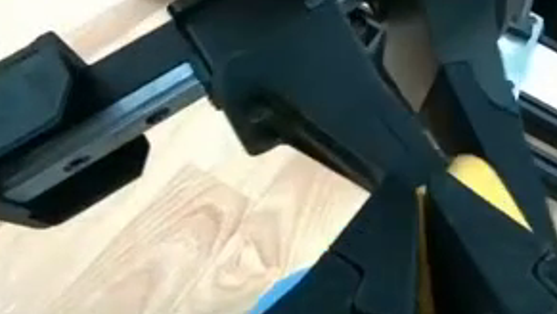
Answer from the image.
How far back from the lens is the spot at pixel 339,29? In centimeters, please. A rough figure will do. 12 centimeters
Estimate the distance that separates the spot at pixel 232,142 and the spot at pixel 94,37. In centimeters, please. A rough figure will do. 12 centimeters
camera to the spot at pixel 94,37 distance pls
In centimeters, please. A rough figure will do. 41 centimeters
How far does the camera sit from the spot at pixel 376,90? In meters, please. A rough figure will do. 0.12 meters
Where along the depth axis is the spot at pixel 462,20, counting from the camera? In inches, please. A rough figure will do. 5 inches
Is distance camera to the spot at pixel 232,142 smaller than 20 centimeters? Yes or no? no
